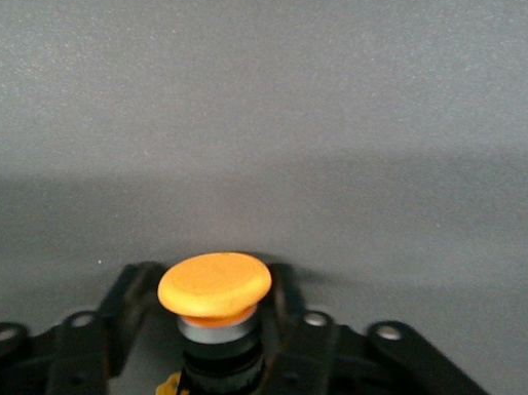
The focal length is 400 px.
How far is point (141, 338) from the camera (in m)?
0.160
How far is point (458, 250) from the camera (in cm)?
15.0
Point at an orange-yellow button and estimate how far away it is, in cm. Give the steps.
Position in the image: (214, 289)
Opposite edges: (158, 289), (269, 289)
Span in the image = 269 − 158 = 111 px
Actual span ≈ 3.7 cm
Depth = focal length × actual span / span in the image = 400 × 3.7 / 111 = 13.3 cm
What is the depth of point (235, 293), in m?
0.127
